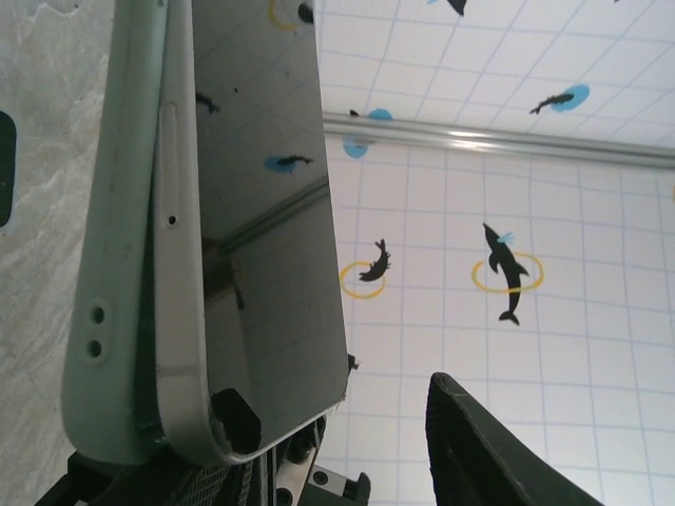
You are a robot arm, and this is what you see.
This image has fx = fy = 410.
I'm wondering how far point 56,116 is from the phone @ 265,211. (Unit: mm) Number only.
301

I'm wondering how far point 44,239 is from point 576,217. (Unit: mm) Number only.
836

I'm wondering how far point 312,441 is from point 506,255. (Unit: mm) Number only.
696

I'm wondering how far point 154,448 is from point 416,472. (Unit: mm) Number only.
687

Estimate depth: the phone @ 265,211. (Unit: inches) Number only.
3.9

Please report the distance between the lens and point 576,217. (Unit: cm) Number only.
78.9

